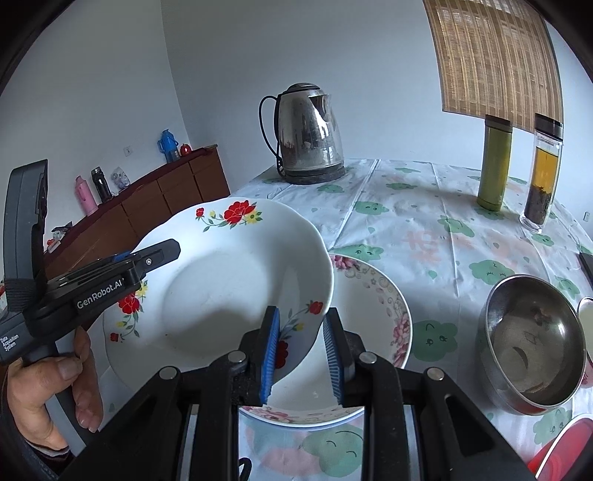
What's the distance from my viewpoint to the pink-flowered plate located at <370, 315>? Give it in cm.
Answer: 20cm
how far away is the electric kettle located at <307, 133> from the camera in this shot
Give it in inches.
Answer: 19in
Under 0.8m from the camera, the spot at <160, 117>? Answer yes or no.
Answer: no
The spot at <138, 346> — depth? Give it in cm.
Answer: 12cm
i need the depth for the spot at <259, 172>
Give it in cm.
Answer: 218cm
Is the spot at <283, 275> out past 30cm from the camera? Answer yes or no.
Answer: no
